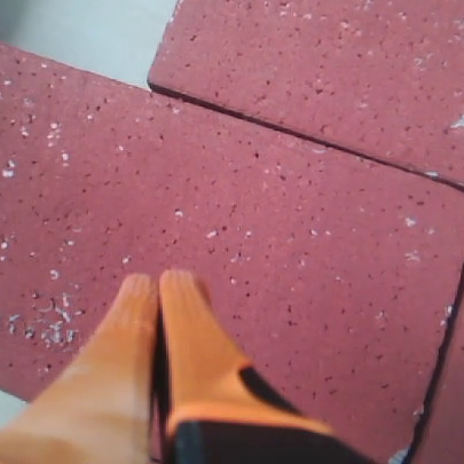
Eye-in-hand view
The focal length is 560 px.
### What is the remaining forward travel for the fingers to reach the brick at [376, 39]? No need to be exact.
103 millimeters

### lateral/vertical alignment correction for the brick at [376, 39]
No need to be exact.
77 millimeters right; 43 millimeters up

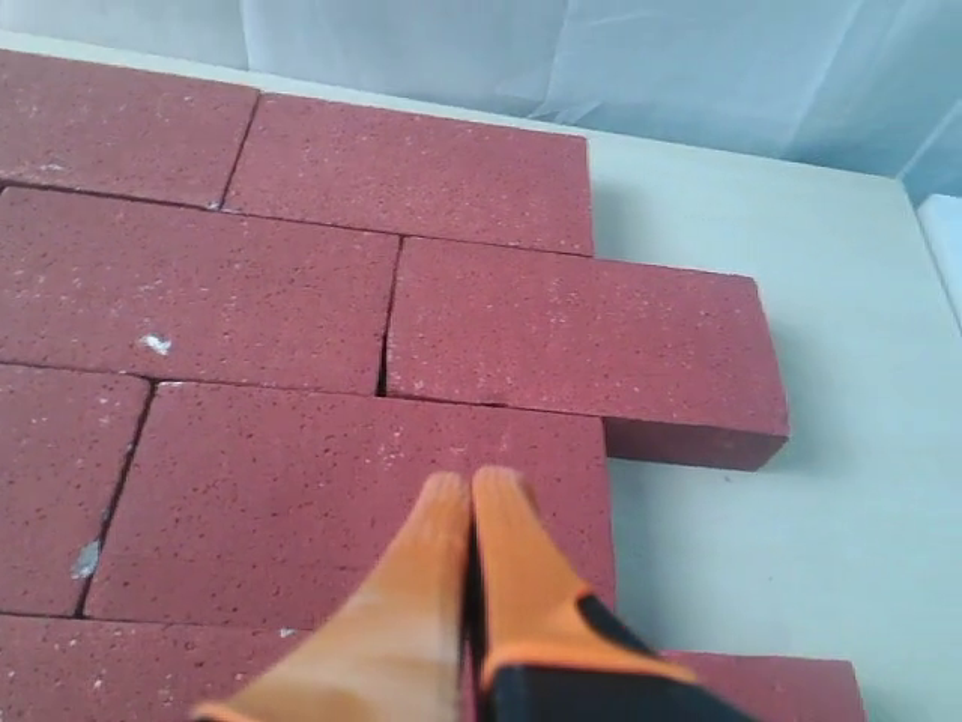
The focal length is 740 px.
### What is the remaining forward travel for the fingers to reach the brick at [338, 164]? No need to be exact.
400 millimeters

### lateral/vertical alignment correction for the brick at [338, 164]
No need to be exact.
88 millimeters left; 3 millimeters up

